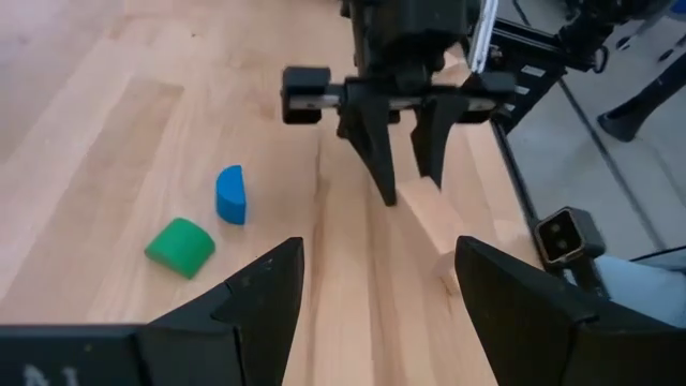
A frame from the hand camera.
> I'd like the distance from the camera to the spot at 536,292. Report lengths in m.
0.07 m.
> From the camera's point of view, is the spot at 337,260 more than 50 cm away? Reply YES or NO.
NO.
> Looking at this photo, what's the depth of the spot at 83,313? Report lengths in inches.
8 in.
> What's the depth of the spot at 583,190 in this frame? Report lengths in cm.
181 cm.
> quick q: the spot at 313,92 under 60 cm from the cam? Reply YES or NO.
YES.
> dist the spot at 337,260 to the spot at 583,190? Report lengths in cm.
198 cm.
